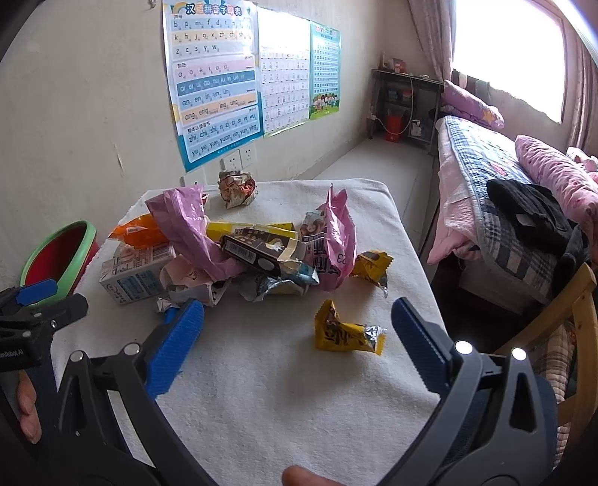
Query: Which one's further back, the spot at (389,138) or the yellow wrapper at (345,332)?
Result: The spot at (389,138)
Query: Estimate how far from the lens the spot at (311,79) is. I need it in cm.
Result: Around 101.7 cm
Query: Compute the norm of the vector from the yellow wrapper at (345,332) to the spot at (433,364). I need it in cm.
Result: Around 13.8 cm
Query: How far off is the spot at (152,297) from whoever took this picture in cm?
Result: Around 25.2 cm
